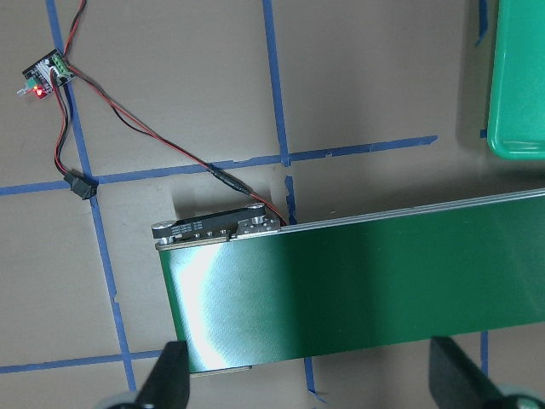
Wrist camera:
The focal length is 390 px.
1. Identify whether the circuit board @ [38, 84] is left or right of the gripper in the image.
Left, I think.
2. My hand camera: how far up or down to the circuit board from my aim?
Roughly 16.2 cm up.
3. How far into the scene is the circuit board, counting from the camera?
Estimated at 45.0 cm.
